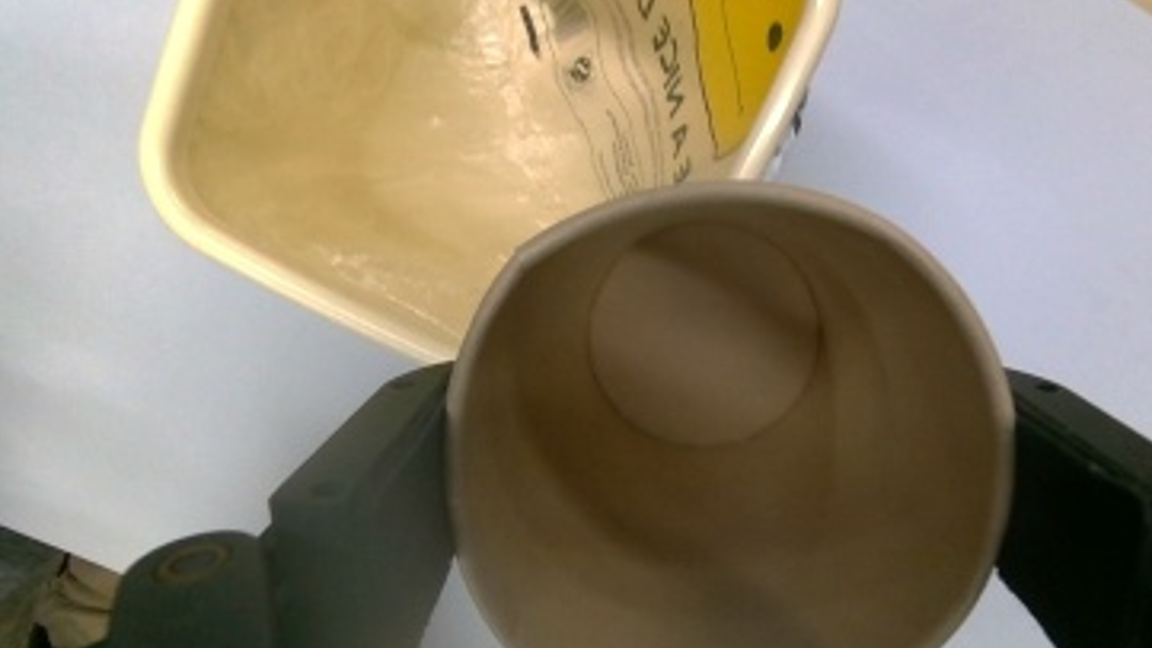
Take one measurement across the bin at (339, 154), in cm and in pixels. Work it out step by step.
Real span ≈ 17.0 cm
Edges: (142, 169), (764, 169)
Span in the image = 764 − 142 = 622 px
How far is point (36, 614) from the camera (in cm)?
50.8
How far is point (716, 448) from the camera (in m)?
0.173
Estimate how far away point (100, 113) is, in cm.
31.9
